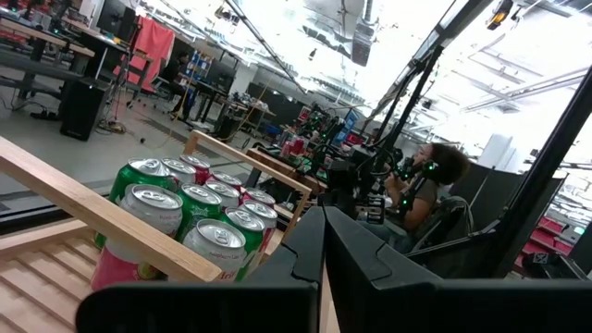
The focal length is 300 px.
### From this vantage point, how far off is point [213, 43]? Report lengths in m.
5.63

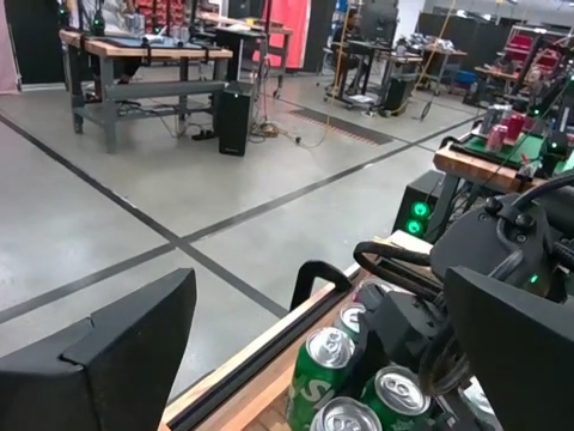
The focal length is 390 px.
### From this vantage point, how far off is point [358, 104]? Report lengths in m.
5.59

